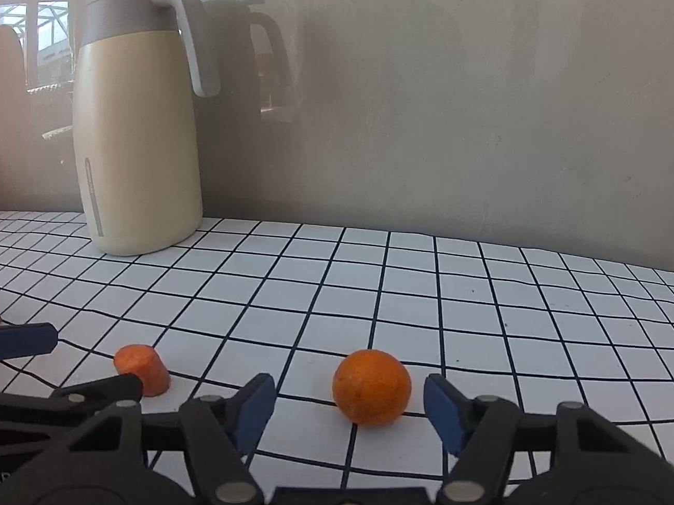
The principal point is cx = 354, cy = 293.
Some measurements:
Input: x, y, z in centimeters of the jug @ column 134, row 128 relative to the camera (x right, y down, z forward)?
Output: -19.0, -14.1, 27.9
